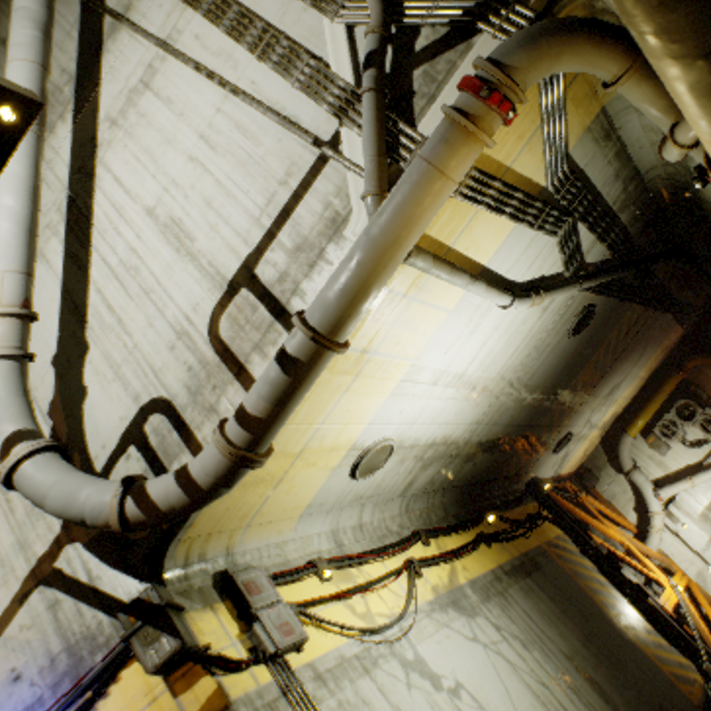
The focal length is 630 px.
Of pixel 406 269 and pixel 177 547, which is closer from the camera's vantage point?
pixel 406 269

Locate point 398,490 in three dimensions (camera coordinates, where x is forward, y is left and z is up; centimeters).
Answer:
(1195, -88, -242)

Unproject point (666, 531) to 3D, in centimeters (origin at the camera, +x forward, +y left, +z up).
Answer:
(2077, -1064, -596)

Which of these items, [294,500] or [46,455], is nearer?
[46,455]

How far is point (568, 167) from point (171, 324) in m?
5.59

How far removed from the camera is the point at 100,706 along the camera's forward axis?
298 inches

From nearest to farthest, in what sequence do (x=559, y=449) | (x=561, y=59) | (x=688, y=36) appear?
(x=688, y=36)
(x=561, y=59)
(x=559, y=449)

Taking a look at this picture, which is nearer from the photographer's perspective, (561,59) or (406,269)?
(561,59)

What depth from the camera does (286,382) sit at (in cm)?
652

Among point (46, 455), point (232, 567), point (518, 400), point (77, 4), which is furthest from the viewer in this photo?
point (518, 400)

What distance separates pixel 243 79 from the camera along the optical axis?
824cm

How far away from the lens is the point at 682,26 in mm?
2875

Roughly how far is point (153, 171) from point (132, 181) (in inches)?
17.3

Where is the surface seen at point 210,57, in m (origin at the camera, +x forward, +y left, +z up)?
(8.68, 1.97, 4.15)

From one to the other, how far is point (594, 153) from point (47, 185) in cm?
845

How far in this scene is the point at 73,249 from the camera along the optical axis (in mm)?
9856

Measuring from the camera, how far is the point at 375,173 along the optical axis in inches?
251

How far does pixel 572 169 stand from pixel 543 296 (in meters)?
2.25

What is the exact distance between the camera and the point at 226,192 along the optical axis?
8.16m

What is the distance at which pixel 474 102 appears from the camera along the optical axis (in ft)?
18.1

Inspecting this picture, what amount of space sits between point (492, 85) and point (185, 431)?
210 inches

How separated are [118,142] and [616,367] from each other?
13648 mm

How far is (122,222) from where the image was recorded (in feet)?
30.5
